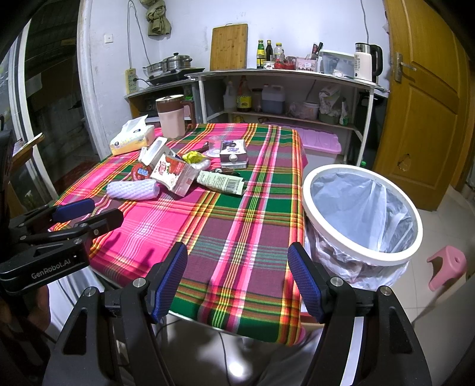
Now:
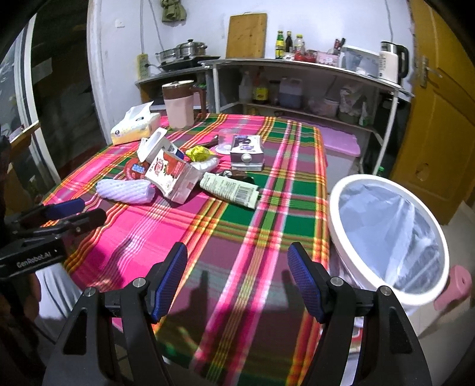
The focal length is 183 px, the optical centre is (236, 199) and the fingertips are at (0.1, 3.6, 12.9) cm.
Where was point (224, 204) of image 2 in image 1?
[217, 194]
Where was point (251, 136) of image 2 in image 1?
[236, 140]
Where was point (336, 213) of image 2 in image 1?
[309, 195]
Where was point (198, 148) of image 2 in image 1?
[193, 153]
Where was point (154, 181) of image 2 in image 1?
[159, 179]
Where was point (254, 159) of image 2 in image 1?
[239, 158]
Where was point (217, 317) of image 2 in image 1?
[218, 274]
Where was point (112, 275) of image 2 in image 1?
[129, 255]
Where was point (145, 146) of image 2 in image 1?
[147, 153]
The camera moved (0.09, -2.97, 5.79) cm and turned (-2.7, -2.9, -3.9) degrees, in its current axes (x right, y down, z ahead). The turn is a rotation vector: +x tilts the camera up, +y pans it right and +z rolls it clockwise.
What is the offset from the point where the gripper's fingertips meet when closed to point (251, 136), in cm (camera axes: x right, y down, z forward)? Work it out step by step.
In image 1: (236, 140)
Lens distortion: small
With the camera's turn undone = (236, 140) rotated by (2.7, 2.9, 3.9) degrees = (250, 131)
Disparity in y = 131 - 136 = -5 px, too small to triangulate
Estimated depth ≈ 31.7 cm
Right of the camera ≈ 2.8 cm
Down from the camera ≈ -11.5 cm
From the fingertips = (right, down, depth) - fingertips = (2.8, -11.5, 31.7) - (0.1, 3.6, 12.9) = (2.7, -15.1, 18.8) cm
Between the fingers? no
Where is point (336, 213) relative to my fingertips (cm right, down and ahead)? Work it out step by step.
In image 1: (309, 195)
Lens distortion: too large to triangulate
Estimated depth ≈ 20.3 cm
Right of the camera ≈ 12.5 cm
Down from the camera ≈ 1.7 cm
From the fingertips = (right, down, depth) - fingertips = (12.5, 1.7, 20.3) - (0.1, 3.6, 12.9) = (12.4, -1.9, 7.4) cm
Between the fingers? no
